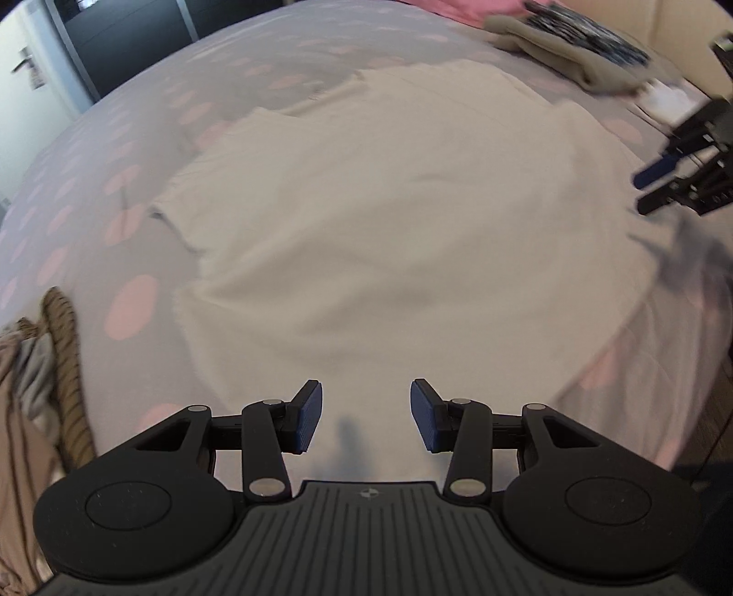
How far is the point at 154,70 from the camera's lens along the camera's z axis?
838mm

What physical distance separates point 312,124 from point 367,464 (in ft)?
1.231

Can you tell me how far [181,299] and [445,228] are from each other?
0.231m

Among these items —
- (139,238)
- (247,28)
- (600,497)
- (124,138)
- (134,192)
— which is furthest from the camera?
(247,28)

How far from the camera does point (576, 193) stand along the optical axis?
0.927 ft

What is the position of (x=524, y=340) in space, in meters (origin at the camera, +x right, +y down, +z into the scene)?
(0.108, 0.024, 0.220)

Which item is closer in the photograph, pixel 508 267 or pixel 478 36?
pixel 508 267

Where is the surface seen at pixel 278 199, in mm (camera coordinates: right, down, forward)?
(-85, -102, 308)

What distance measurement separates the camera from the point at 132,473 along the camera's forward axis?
0.178 feet

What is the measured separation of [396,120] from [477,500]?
40.0cm

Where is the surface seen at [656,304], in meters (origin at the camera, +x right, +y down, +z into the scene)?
(0.250, -0.002, 0.219)

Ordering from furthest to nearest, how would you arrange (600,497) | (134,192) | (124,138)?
(124,138) → (134,192) → (600,497)

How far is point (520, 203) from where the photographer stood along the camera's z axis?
28.0 centimetres

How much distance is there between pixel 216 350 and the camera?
9.62 inches

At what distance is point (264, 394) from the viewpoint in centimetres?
22.5

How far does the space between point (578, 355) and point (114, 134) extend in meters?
0.935

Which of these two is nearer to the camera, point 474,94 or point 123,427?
point 123,427

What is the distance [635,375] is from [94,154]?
3.194 feet

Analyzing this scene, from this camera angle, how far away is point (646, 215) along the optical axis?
23.7 cm

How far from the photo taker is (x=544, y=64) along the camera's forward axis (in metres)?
0.463

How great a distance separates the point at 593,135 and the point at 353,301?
37.3 centimetres

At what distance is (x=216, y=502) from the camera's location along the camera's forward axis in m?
0.053

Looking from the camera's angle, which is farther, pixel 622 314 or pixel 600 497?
pixel 622 314
